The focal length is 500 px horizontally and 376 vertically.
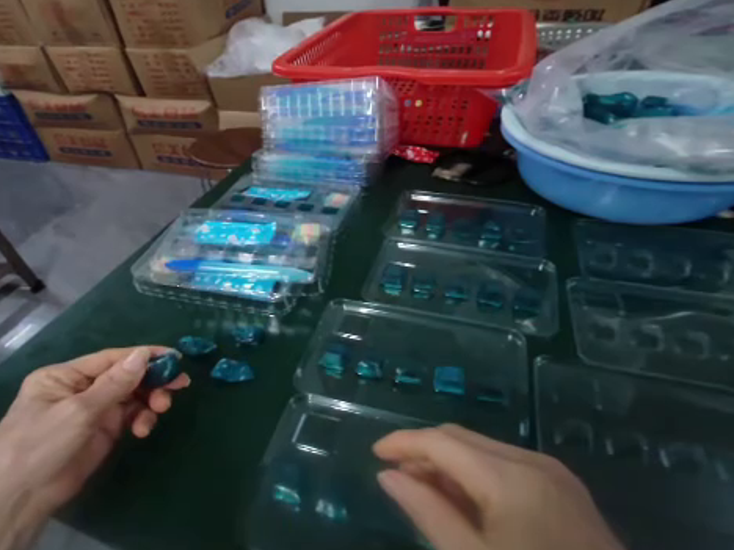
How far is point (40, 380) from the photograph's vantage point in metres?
0.279

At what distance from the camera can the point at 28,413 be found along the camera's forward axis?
0.262 m

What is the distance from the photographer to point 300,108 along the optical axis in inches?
21.06

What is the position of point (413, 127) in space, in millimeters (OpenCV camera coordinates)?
(63, -261, 634)

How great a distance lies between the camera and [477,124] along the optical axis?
0.661m

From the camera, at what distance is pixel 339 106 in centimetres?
52.9

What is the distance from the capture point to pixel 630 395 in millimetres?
393

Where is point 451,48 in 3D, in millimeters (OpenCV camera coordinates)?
(204, -709, 1089)

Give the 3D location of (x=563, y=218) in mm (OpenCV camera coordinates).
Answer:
(204, -86, 560)

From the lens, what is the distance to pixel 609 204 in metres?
0.543

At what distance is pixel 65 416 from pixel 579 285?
411mm

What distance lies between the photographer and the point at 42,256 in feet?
5.204

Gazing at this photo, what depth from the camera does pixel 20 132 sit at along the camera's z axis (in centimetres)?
198.4
